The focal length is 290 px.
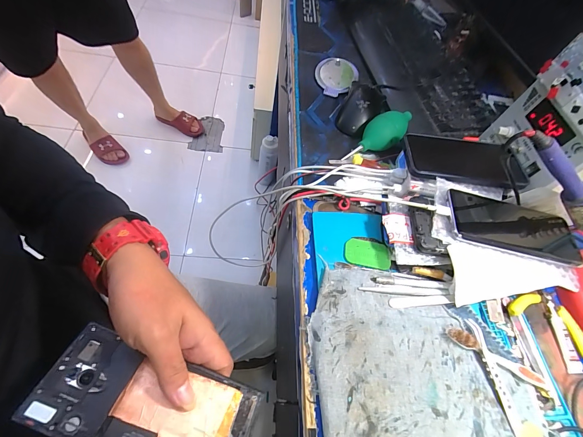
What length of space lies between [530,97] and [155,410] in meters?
0.57

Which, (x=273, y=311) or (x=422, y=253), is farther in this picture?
(x=273, y=311)

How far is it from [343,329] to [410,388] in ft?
0.28

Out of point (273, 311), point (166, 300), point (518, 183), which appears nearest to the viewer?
point (166, 300)

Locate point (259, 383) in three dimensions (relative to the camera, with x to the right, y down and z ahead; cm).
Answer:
(-10.5, 55.0, 97.0)

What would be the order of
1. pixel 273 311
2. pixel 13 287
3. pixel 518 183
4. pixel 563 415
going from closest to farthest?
pixel 13 287
pixel 563 415
pixel 518 183
pixel 273 311

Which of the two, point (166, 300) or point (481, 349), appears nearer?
point (166, 300)

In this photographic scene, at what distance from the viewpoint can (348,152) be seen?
44.4 cm

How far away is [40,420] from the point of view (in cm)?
20.7

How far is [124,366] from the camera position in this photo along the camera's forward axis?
23.9 centimetres

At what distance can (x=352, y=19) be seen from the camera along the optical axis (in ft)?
2.37

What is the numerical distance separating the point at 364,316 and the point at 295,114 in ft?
1.12

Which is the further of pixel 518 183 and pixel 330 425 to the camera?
pixel 518 183

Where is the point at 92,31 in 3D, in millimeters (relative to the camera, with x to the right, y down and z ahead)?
(-676, -635, 988)

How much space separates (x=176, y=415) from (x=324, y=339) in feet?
0.48

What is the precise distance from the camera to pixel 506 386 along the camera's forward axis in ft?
0.99

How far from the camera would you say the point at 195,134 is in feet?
5.04

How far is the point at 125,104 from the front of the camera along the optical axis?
5.086ft

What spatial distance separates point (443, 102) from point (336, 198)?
0.968 ft

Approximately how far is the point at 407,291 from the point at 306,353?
138mm

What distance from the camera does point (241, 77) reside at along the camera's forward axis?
1.88 metres

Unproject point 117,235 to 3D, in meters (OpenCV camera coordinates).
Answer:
(-0.153, 0.015, 0.256)

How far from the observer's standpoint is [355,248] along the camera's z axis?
0.36 metres
